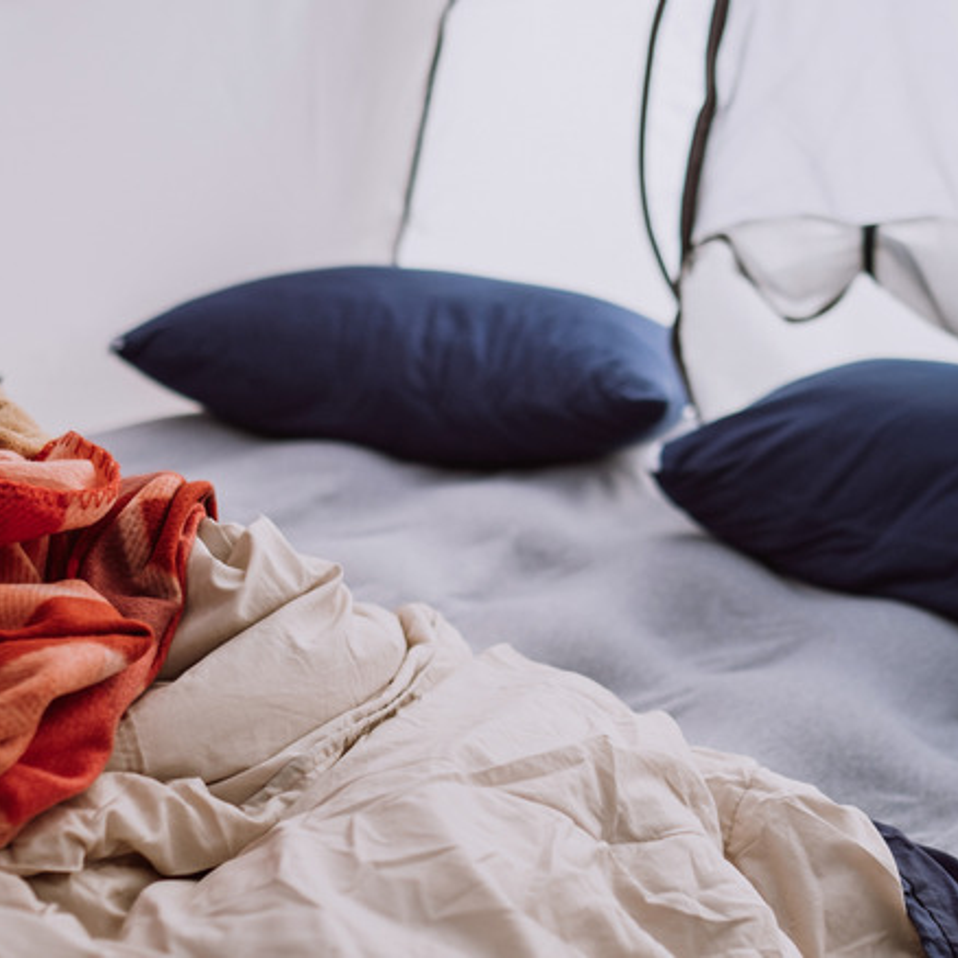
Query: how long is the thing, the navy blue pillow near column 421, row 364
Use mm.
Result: approx. 620 mm
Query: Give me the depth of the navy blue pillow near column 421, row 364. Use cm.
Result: approx. 160.3 cm
